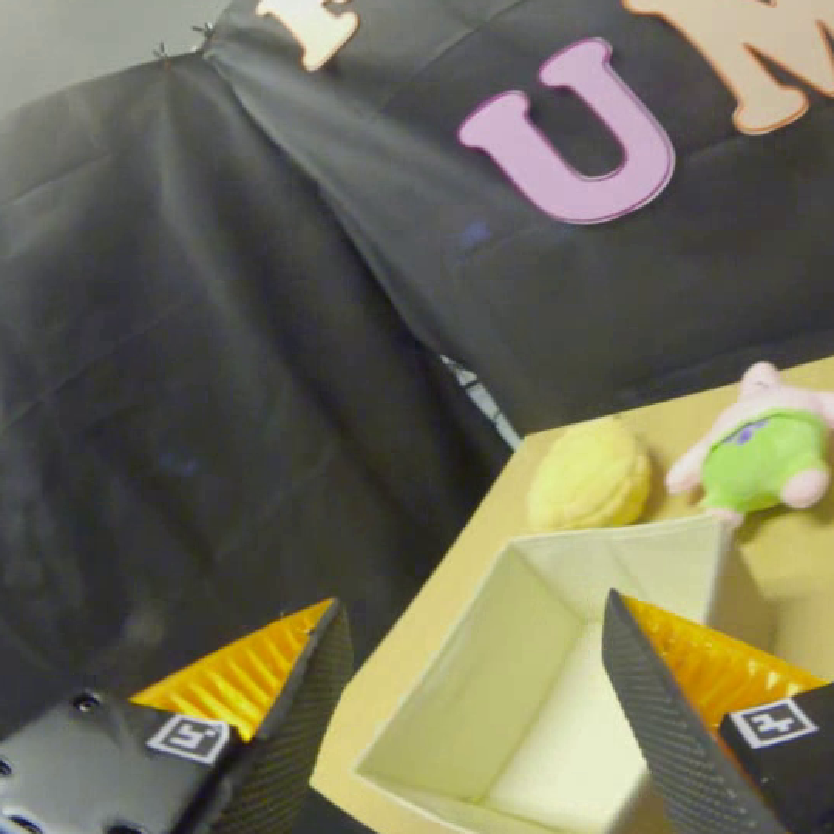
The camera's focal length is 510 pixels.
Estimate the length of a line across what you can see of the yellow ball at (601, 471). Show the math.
Actual size ≈ 14.4 cm
Opposite edges: (535, 477), (651, 468)
Apparent size = √((651 - 535)² + (477 - 468)²) = 116 px
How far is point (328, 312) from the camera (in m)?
0.935
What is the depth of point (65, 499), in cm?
53.4
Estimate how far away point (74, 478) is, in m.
0.554
